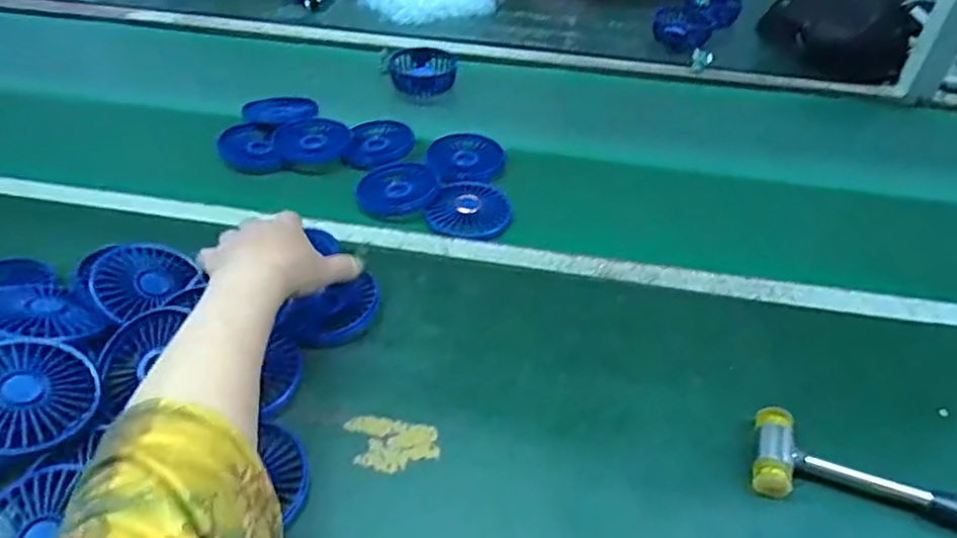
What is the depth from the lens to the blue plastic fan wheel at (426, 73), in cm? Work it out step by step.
Edge pixels: (386, 68), (457, 68)
True size across the line of sight ≈ 9.5 cm
Size in pixels = 457 - 386 = 71 px
Focal length ≈ 640 px
Distance from the camera = focal length · true size / size in pixels = 640 · 9.5 / 71 = 85.6 cm
